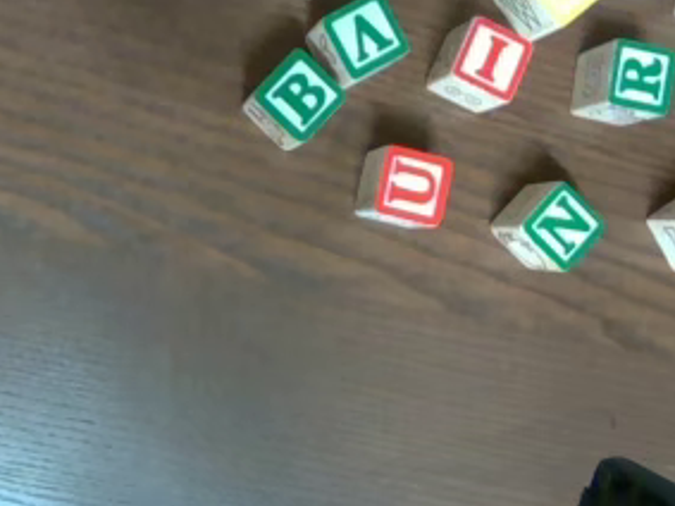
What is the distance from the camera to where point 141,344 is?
34.3cm

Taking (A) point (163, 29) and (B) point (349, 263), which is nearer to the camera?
(A) point (163, 29)

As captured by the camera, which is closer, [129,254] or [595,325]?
[129,254]

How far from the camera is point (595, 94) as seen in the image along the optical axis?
379mm

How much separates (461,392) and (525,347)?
0.04 meters

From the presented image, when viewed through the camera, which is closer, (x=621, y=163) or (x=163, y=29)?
(x=163, y=29)

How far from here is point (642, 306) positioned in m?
0.41

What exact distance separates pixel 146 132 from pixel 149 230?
0.146 feet

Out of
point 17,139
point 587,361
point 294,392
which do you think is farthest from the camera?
point 587,361

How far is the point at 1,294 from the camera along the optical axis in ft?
1.07

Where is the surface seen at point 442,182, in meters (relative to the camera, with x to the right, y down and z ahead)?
(0.043, -0.030, 0.347)

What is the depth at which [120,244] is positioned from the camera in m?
0.34

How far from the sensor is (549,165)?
0.40 meters

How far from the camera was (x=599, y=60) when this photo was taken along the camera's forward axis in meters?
0.38

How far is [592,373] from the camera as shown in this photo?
40.3cm

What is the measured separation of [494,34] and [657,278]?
14.9cm

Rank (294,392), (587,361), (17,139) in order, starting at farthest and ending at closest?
(587,361) > (294,392) > (17,139)

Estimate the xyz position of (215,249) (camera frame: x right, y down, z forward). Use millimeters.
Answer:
(-56, -2, 351)

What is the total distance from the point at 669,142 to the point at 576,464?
163 mm

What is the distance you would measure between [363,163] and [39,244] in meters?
0.15

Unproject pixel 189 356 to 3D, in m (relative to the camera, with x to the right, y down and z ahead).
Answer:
(-0.068, 0.047, 0.349)

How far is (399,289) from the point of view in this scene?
0.38 meters

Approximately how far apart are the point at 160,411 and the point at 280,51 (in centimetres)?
17.4
